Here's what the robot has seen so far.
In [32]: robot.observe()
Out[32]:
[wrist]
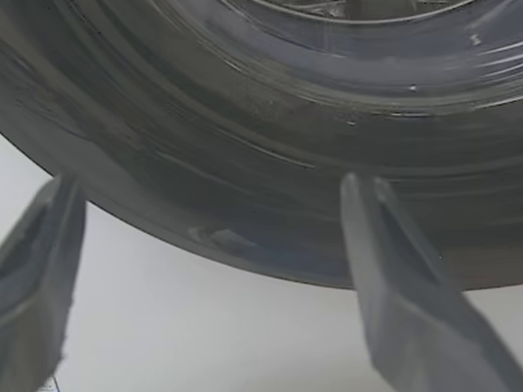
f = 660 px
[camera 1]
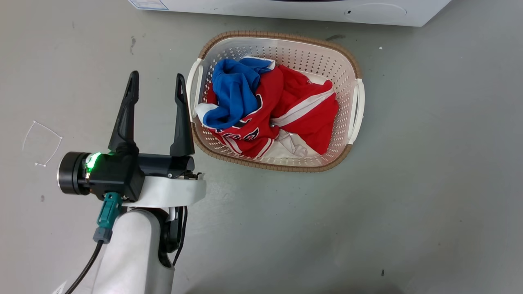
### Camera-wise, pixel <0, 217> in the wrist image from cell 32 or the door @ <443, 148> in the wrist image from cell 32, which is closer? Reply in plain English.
Looks like the door @ <443, 148> in the wrist image from cell 32.

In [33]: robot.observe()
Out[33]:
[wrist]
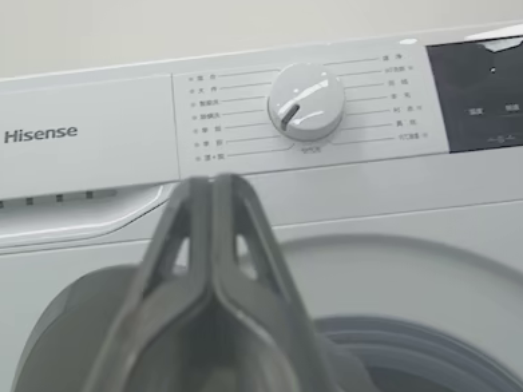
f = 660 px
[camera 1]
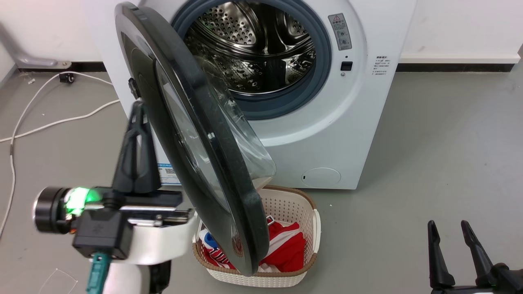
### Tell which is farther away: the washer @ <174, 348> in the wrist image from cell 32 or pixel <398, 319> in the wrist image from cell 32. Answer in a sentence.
The washer @ <174, 348> in the wrist image from cell 32 is further.

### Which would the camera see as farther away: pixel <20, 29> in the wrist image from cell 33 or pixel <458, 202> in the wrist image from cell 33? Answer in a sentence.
My answer is pixel <20, 29> in the wrist image from cell 33.

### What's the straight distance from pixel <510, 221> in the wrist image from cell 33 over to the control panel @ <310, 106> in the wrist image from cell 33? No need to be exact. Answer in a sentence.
It comes to 16 centimeters.

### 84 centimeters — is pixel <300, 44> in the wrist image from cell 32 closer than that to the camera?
yes

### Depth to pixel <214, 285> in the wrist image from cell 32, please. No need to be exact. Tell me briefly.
Close to 43 centimeters.

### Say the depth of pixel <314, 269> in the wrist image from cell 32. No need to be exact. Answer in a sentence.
That's 36 centimeters.

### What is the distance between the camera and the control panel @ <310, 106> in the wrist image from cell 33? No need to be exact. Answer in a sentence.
The camera is 48 centimeters from the control panel @ <310, 106> in the wrist image from cell 33.

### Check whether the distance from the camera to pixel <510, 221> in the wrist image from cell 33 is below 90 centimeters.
yes

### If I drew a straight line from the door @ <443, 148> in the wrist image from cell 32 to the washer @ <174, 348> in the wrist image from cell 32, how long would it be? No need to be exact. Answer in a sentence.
They're about 25 centimeters apart.

